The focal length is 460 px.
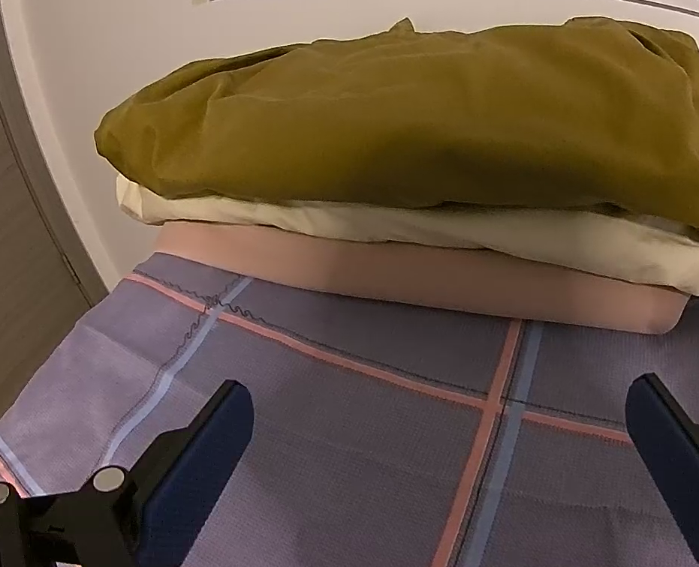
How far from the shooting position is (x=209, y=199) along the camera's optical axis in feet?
0.971

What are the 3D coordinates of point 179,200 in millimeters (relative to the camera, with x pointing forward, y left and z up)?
(314, 125, 57)

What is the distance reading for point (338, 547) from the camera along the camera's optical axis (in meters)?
0.169

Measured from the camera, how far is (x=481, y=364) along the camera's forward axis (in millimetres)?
227

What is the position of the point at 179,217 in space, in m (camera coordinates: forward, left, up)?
(0.326, 0.129, 0.046)

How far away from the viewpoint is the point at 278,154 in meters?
0.246

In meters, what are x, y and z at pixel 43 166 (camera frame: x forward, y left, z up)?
(1.041, 0.861, 0.291)

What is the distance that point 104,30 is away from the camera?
686mm

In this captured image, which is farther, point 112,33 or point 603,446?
point 112,33

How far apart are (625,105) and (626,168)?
38 mm

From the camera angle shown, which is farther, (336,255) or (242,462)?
(336,255)

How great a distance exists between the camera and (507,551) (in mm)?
156

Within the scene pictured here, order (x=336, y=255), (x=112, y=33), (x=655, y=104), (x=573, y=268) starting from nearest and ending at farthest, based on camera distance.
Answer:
(x=655, y=104)
(x=573, y=268)
(x=336, y=255)
(x=112, y=33)

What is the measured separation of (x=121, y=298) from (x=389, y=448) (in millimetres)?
208

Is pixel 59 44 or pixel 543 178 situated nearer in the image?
pixel 543 178

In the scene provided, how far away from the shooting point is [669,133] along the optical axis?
0.546ft

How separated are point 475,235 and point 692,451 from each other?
163mm

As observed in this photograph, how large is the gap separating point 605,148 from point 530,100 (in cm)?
4.8

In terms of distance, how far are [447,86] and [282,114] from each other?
0.095 metres

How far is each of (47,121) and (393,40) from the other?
1103 mm

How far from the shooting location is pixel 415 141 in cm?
20.7

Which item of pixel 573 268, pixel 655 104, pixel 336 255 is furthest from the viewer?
pixel 336 255

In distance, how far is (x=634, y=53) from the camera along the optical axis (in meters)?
0.197
